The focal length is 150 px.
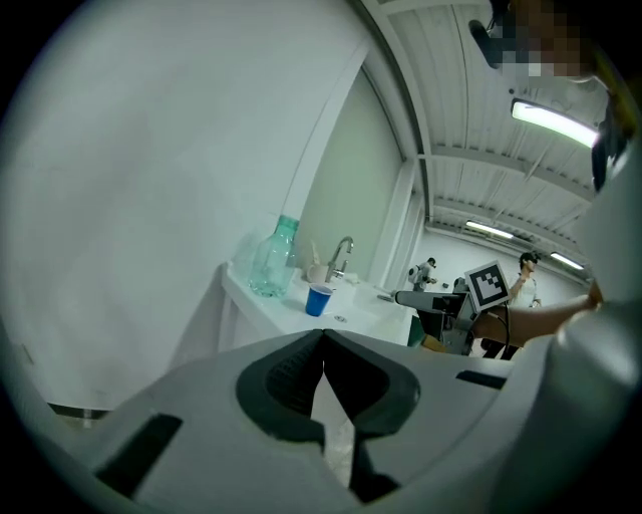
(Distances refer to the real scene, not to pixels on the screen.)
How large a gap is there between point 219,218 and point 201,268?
157mm

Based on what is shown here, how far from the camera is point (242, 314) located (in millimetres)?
401

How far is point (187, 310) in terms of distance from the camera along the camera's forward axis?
1.195ft

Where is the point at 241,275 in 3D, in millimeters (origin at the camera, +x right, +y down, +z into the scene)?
(-238, 60, 425)

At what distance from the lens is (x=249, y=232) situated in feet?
1.530

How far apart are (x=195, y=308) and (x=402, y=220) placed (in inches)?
86.19

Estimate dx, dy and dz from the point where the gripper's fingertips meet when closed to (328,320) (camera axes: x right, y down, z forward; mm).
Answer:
(16, 128, 292)

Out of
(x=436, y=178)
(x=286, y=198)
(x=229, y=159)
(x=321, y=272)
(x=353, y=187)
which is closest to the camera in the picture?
(x=229, y=159)

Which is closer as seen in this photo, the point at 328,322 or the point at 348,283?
the point at 328,322

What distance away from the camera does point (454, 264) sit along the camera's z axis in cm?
356.2

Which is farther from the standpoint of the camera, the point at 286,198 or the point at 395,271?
the point at 395,271

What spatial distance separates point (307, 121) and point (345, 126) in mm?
483

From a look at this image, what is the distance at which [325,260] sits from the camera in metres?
1.031

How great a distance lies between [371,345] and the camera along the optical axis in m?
0.082

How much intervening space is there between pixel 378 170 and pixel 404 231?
1.664 meters

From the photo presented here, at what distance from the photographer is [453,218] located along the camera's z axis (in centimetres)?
320.8

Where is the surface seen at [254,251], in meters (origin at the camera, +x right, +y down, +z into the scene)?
(-0.226, -0.015, 0.496)

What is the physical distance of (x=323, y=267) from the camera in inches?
26.10

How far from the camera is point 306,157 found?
21.09 inches

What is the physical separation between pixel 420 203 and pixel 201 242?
10.821 ft

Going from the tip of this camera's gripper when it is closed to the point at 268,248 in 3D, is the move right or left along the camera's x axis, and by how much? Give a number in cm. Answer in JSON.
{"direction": "left", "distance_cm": 15.4}

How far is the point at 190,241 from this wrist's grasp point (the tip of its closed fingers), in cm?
43.8

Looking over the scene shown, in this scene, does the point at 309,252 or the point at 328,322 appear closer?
the point at 328,322

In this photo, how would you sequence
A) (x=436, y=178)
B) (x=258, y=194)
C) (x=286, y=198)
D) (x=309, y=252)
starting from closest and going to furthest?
(x=258, y=194) → (x=286, y=198) → (x=309, y=252) → (x=436, y=178)

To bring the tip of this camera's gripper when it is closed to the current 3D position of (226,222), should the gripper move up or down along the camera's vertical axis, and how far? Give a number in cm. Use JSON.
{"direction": "up", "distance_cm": 15.3}

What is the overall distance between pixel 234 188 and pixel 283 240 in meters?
0.216

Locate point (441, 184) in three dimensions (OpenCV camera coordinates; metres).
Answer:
(2.408, -1.416, 2.350)
